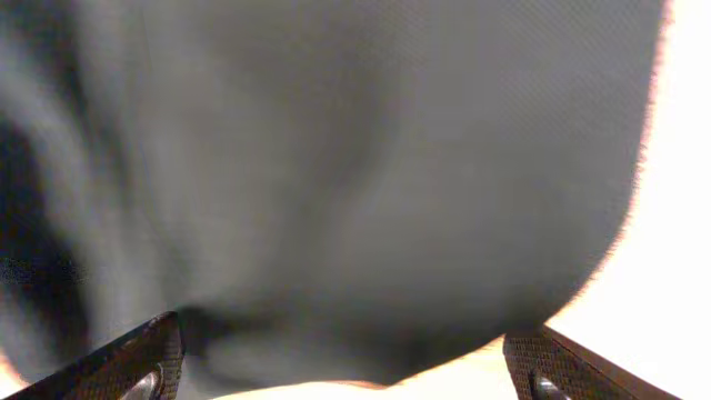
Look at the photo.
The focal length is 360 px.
From the look of it, the blurred black cloth @ (356, 167) is 0.099 meters from the camera.
The estimated depth of pixel (570, 166) from the camera is 0.091 meters.
Relative to the camera, pixel (624, 172) sits at a depth of 0.090 meters.
Of the two, pixel (117, 266) and pixel (547, 167), the one nearest the camera is pixel (547, 167).
The estimated depth of pixel (210, 196) from the camera is 0.108 meters.
